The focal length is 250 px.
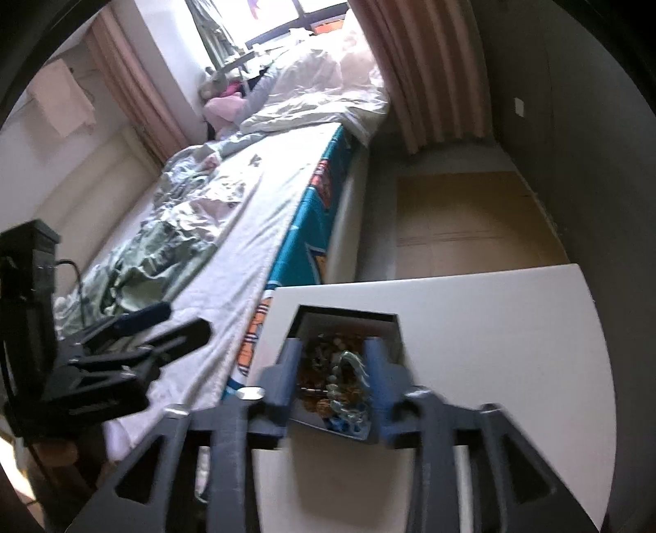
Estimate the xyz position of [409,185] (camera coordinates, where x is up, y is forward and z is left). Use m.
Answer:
(0.481, 1.156, -0.391)

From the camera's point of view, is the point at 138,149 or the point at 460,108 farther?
the point at 138,149

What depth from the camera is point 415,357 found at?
0.798ft

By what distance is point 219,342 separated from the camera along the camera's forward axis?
33.8cm

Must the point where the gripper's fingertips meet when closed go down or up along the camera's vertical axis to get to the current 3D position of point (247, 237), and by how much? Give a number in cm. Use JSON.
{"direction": "up", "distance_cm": 12.8}

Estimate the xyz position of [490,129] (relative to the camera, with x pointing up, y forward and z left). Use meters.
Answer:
(0.963, 1.139, -1.002)

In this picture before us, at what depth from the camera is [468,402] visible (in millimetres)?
195

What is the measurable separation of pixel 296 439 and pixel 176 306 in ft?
1.183

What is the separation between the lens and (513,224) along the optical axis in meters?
0.805

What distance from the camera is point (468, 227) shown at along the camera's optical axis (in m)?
0.877

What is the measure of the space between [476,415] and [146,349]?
0.518 feet

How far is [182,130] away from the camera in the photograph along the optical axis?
5.064 feet

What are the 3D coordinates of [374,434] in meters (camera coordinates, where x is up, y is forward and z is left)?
(-0.119, 0.170, -0.033)

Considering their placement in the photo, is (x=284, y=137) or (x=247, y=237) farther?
(x=284, y=137)

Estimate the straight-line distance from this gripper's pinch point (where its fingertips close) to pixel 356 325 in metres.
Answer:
0.120

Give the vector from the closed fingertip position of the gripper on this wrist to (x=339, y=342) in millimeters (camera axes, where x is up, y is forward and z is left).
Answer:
(-24, 118, -7)

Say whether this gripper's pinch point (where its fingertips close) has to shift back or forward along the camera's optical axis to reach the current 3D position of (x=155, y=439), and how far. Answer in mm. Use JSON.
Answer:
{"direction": "back", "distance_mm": 75}

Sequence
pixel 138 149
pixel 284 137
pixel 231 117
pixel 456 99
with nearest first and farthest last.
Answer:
pixel 284 137 → pixel 456 99 → pixel 231 117 → pixel 138 149

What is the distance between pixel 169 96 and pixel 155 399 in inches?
85.70

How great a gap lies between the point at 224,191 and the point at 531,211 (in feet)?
3.888

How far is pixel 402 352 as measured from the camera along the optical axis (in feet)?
0.829

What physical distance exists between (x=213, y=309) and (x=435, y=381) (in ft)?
1.134

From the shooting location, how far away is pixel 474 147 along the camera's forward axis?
121.3cm

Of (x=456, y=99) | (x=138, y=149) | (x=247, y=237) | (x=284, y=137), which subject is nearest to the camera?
(x=247, y=237)

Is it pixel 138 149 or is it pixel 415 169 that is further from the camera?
pixel 138 149

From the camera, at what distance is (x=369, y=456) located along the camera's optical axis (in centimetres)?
19.5

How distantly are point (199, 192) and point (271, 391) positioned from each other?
0.929 meters
